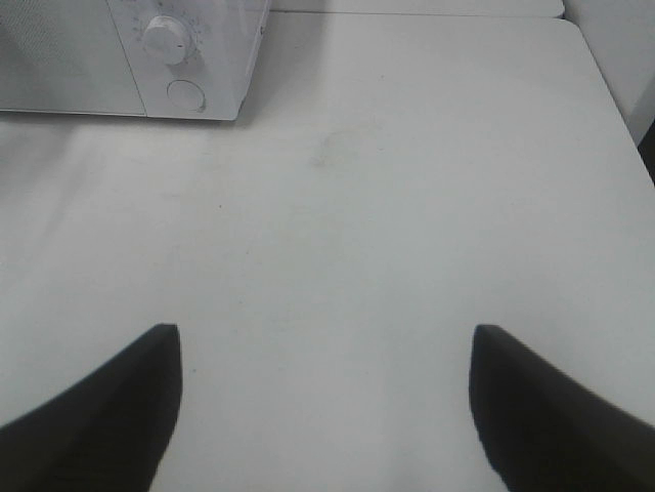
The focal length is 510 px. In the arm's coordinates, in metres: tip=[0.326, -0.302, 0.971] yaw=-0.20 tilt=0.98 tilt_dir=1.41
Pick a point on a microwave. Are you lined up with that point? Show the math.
Microwave: pixel (204, 63)
Spot straight below the gripper: below the picture
Gap right in the picture ≈ -0.115 m
Gap up in the picture ≈ 0.346 m
Picture right, in the arm's axes = (cos(yaw), sin(yaw)) = (cos(-0.20), sin(-0.20)) = (0.980, -0.199)
Picture up, in the arm's axes = (-sin(yaw), cos(yaw)) = (0.199, 0.980)
Move = gap right * picture right + gap up * picture up = -0.115 * (0.980, -0.199) + 0.346 * (0.199, 0.980) = (-0.044, 0.362) m
Goal = tip + move = (0.326, -0.302) + (-0.044, 0.362) = (0.282, 0.060) m
Length of the move = sqrt((-0.044)^2 + 0.362^2) = 0.365 m
Lined up (within 0.02 m)? 0.365 >= 0.02, so no
